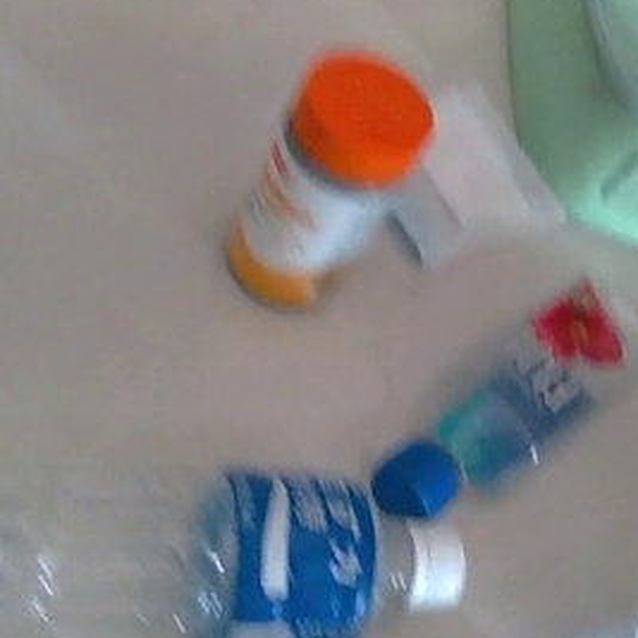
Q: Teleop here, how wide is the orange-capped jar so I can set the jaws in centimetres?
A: Probably around 4.8 cm.
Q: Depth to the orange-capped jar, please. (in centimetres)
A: Looks like 33.2 cm.
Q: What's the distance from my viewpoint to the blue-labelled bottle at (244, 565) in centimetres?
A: The camera is 28.3 cm from the blue-labelled bottle at (244, 565).
